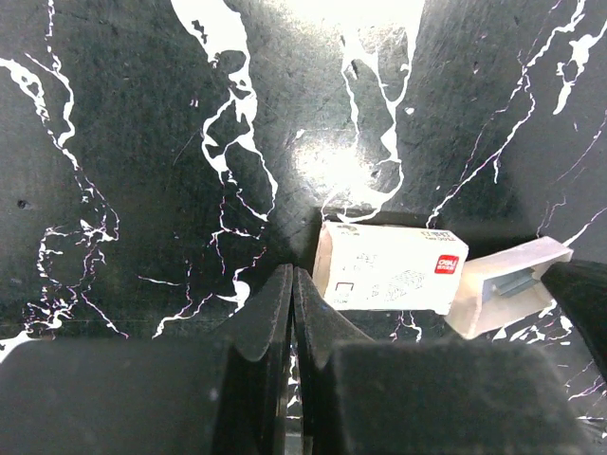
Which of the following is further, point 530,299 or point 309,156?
point 530,299

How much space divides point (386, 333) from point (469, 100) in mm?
109

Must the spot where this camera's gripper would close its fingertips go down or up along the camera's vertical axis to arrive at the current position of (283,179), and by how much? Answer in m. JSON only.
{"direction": "up", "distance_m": 0.036}

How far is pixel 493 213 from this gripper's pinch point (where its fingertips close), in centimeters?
8.9

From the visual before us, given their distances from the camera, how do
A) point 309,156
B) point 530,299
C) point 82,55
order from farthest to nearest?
point 530,299 > point 309,156 > point 82,55

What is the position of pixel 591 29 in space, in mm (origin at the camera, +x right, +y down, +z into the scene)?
(101, -69, 126)

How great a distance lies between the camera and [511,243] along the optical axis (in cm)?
16.5

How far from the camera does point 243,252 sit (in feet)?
0.477

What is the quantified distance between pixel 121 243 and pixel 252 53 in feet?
0.265

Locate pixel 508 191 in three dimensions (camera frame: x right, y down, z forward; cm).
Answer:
(8.7, -1.6, 15.2)

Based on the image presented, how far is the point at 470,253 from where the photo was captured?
0.537ft

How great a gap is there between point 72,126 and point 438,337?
7.11 inches

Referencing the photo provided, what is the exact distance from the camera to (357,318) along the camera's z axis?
0.171 metres

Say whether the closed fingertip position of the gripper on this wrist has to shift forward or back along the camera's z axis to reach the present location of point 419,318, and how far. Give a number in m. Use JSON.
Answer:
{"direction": "forward", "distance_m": 0.028}

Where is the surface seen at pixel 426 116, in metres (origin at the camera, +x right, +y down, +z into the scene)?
(0.046, -0.041, 0.131)

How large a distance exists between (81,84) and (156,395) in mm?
109

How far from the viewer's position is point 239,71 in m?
0.115

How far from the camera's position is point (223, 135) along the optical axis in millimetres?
123

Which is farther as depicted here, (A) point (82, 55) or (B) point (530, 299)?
(B) point (530, 299)

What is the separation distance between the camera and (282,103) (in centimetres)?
12.2

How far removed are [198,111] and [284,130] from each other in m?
0.028

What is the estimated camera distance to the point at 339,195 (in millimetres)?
140

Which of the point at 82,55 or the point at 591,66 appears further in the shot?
the point at 591,66

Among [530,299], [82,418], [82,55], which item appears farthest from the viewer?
[530,299]

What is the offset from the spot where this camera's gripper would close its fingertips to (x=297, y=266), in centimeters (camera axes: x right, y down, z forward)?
(0.2, -0.4, 0.0)

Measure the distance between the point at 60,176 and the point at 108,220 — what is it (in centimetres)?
2.0

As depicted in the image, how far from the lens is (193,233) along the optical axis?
0.454 feet
